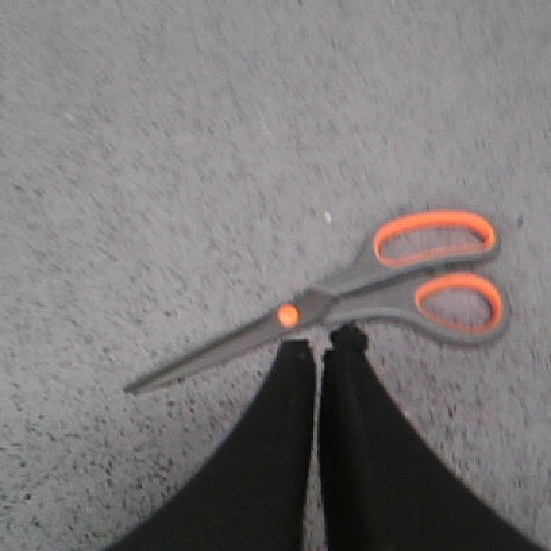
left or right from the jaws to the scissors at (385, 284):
right
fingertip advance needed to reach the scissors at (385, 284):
209 mm
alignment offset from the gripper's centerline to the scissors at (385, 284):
right 36 mm and down 89 mm
